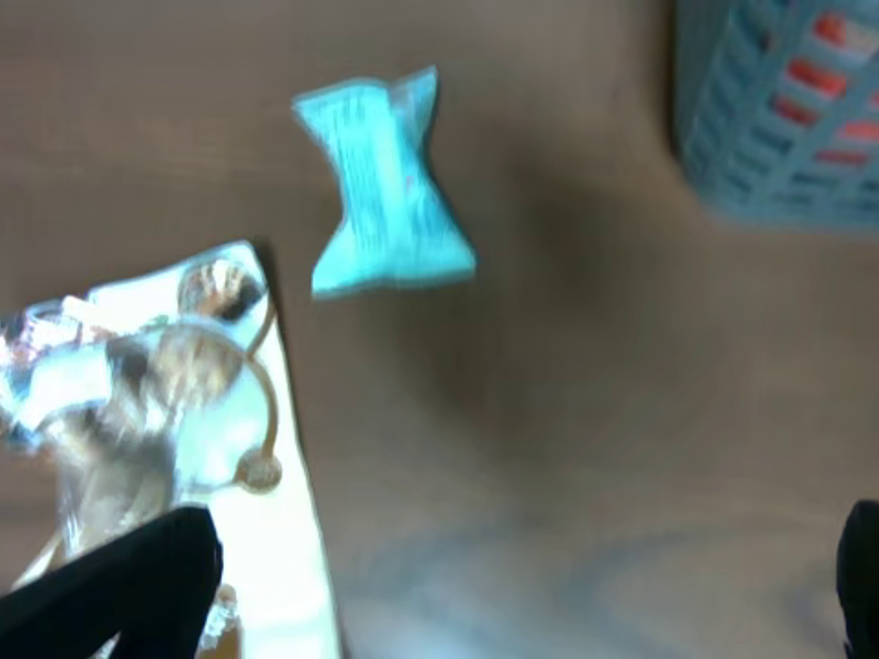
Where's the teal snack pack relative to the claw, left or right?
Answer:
Left.
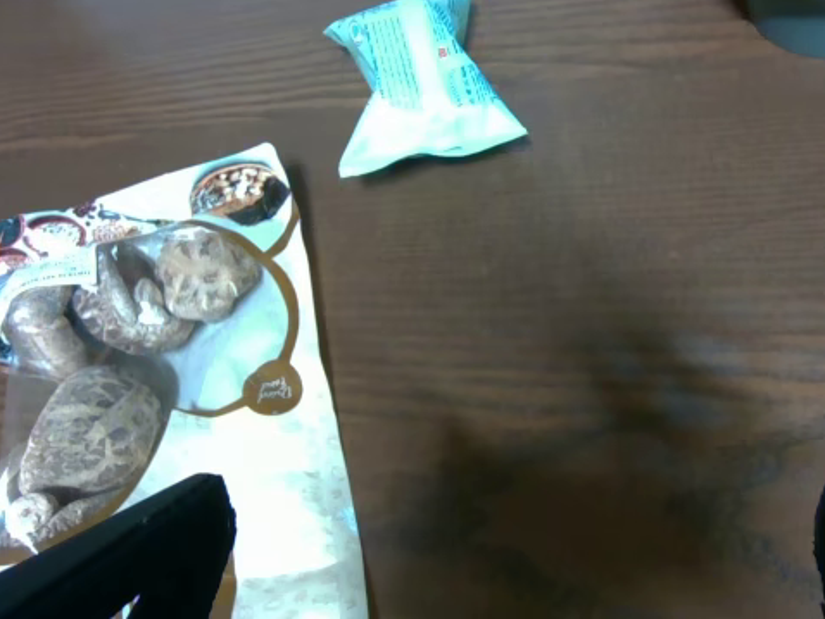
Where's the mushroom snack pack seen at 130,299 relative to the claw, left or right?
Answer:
Left.
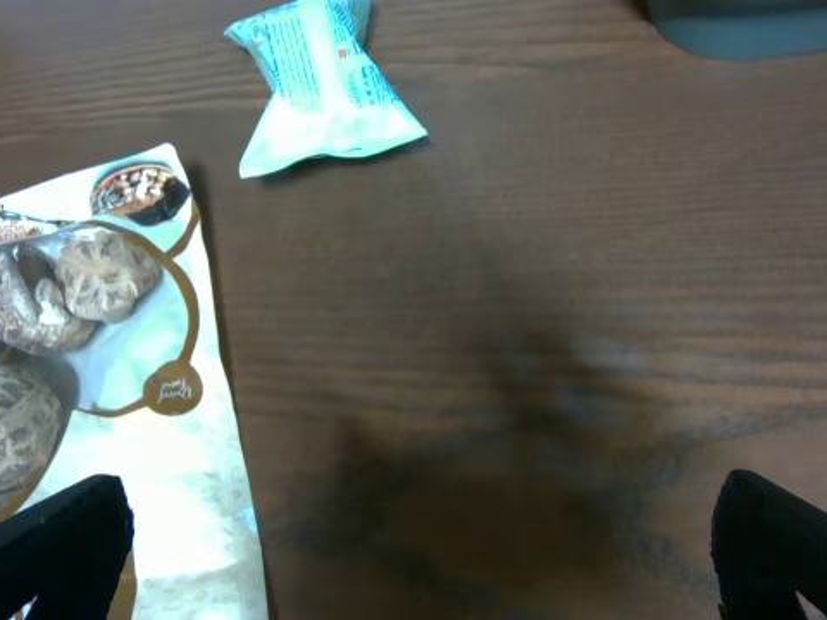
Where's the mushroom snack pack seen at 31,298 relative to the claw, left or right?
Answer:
Left.
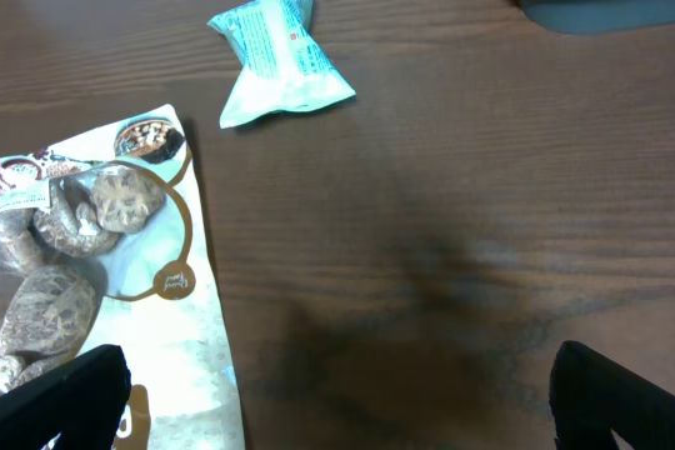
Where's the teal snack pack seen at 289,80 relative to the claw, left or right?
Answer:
Left.
